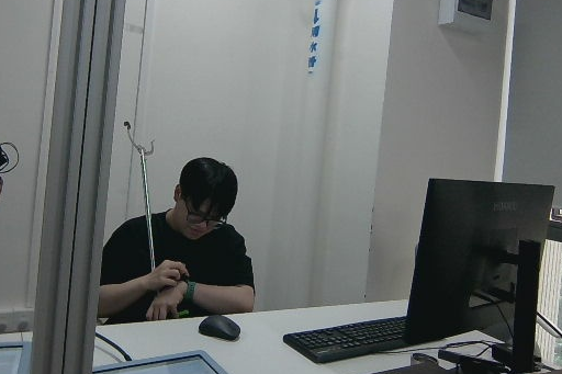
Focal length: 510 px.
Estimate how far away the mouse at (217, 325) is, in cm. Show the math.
Physical size ≈ 10.0 cm
Opposite edges: (201, 322), (239, 331)
Apparent size = √((239 − 201)² + (331 − 322)²) = 39 px
Distance from the camera = focal length × physical size / apparent size = 510 × 10.0 / 39 = 130.8 cm
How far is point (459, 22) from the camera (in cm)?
251.2
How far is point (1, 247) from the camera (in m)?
2.285
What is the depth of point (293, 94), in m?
2.910
